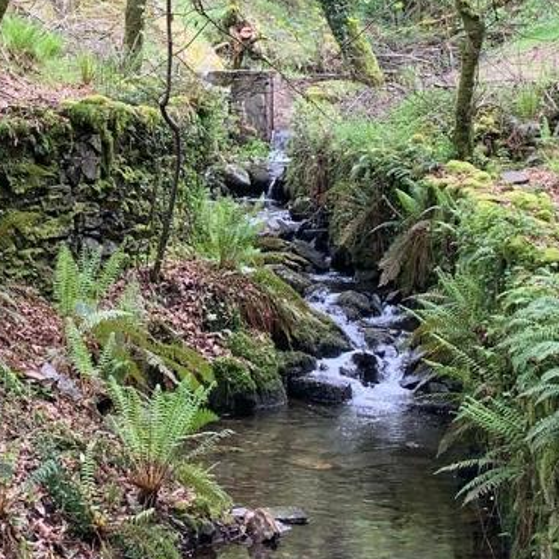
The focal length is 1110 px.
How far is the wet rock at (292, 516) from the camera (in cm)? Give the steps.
Edge pixels: (274, 518), (308, 516)
Physical span ≈ 23.0 cm
Apparent span = sqrt((308 - 274)^2 + (518 - 516)^2) = 34 px
Depth = focal length * physical span / apparent span = 1110 * 23.0 / 34 = 750.9 cm
